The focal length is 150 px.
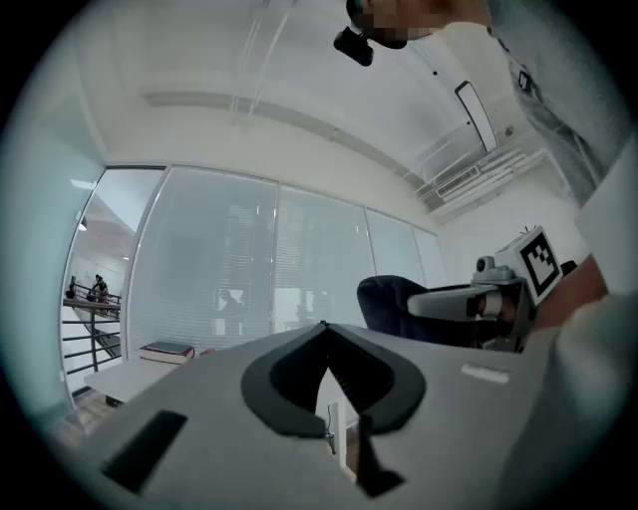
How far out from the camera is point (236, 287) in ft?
3.235

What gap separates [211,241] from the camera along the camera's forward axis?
0.987 meters

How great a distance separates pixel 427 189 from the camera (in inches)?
119.09

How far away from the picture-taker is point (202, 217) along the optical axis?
39.13 inches

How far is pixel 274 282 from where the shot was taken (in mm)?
1129

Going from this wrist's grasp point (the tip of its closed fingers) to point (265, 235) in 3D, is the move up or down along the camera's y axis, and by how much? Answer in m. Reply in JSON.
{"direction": "up", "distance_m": 0.206}

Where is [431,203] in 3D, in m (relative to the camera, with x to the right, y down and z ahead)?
(2.810, -1.293, 3.269)

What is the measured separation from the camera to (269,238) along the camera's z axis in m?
1.220

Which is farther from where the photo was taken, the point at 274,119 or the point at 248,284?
the point at 274,119

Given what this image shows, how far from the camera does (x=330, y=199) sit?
1714 mm

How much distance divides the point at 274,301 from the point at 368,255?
1.148 m

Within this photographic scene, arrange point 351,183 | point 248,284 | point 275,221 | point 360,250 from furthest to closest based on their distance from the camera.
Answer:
point 351,183, point 360,250, point 275,221, point 248,284

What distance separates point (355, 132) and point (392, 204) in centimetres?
132.8

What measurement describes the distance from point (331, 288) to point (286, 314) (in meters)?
0.465

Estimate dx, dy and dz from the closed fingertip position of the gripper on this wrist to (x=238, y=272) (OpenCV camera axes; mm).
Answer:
(-622, 85, 913)

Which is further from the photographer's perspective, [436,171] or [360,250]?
[436,171]

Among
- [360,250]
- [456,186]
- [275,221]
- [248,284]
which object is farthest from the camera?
[456,186]

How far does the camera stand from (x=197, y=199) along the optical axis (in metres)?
1.005

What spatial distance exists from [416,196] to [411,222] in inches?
44.36

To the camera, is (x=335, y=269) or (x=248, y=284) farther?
(x=335, y=269)

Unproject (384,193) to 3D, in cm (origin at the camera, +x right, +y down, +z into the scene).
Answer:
(106.8, -103.2, 236.7)

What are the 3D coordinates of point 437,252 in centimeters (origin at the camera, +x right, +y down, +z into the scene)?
(249.6, -2.7, 279.5)

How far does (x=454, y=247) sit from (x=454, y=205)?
0.976 m

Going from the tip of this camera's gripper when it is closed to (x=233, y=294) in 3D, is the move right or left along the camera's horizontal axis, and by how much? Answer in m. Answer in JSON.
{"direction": "left", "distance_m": 0.635}

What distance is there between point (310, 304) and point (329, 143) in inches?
93.54

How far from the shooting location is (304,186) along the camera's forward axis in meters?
1.575

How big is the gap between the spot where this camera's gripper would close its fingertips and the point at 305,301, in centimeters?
114.2
